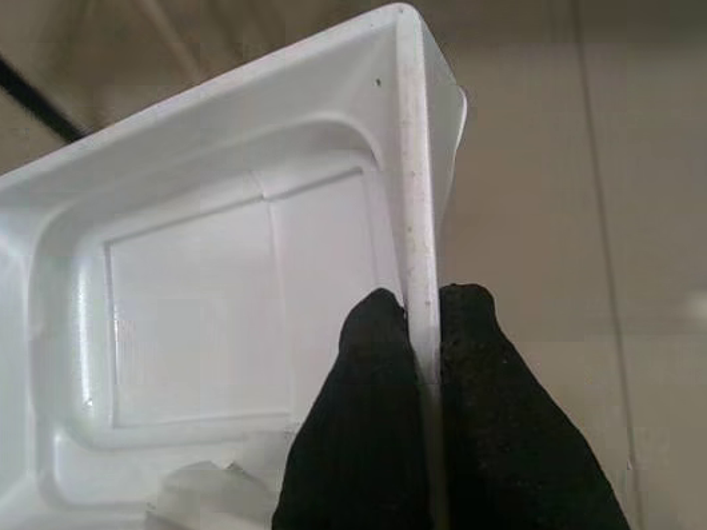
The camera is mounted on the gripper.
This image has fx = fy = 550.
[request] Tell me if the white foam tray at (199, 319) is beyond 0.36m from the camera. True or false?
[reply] false
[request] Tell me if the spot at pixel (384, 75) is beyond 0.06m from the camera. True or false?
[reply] true
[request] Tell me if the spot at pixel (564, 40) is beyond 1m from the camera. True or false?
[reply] false
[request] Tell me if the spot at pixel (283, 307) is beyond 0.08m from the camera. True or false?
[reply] true
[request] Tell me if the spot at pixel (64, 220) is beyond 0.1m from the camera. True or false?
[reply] true
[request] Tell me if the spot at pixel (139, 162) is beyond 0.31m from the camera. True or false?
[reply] false
